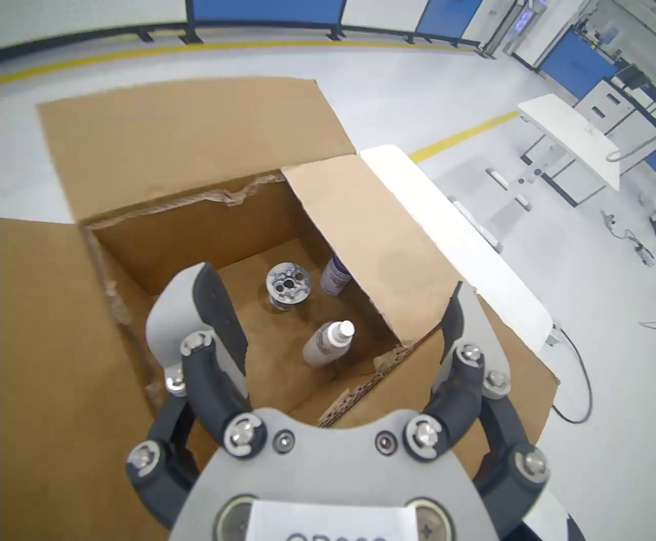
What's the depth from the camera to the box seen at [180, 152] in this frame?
Its depth is about 9.0 inches.
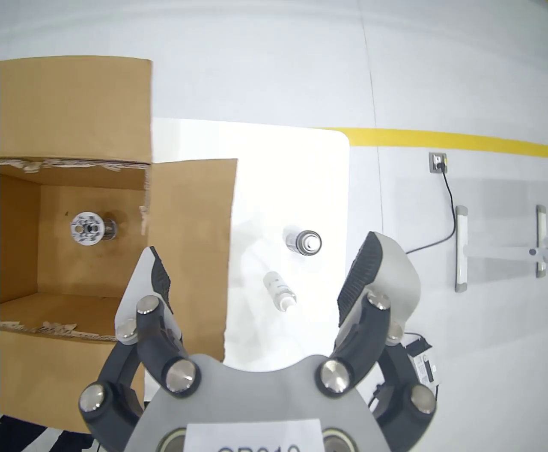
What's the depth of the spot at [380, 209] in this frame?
Its depth is about 42.0 inches.
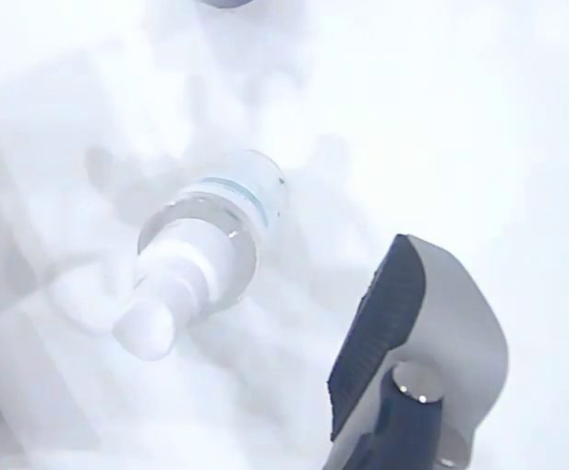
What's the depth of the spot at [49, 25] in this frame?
Its depth is about 8.0 inches.
